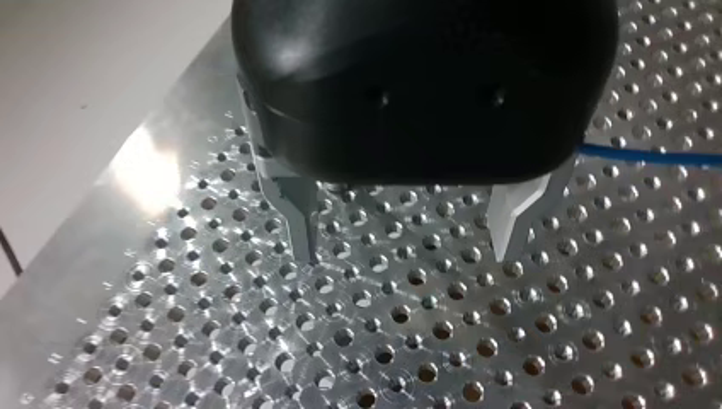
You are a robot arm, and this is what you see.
**Question:** Give the range difference of the spot at (114, 40) relative to the spot at (60, 338). I need it in centimetres. Just the number.
**Answer:** 12.5

**Question:** Please estimate how far the spot at (143, 62) lies from the spot at (428, 266). I need it in centimetres. Just the number.
**Answer:** 25.3

**Question:** Please compare the spot at (143, 62) and the spot at (494, 263) and say which is nearer to the camera.
**Answer:** spot at (494, 263)

**Question:** Checking: how far is the spot at (579, 271) from my camera right now, in centimetres? Just the number.
**Answer:** 24.2

**Question:** how far the spot at (114, 40) from the spot at (494, 263)
I need it in centimetres. Just the number.
**Answer:** 31.6

**Question:** is the camera less than 40 cm away from the spot at (428, 266)
**Answer:** Yes

**Question:** Let me know the depth of the spot at (518, 358). I need it in centimetres. Just the number.
**Answer:** 22.5

